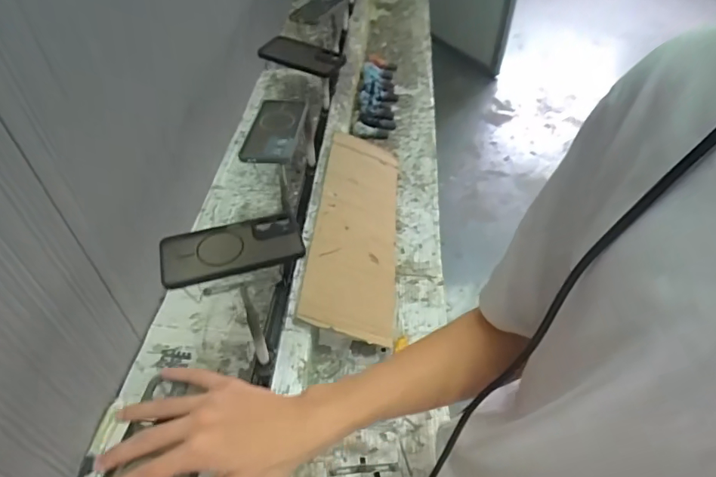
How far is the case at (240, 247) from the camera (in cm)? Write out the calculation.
Endpoints: (160, 265), (300, 233)
True size: about 16.9 cm
Size in the image = sqrt((300 - 160)^2 + (265 - 233)^2) = 144 px
Focal length: about 470 px
Depth = focal length * true size / size in the image = 470 * 16.9 / 144 = 55.2 cm
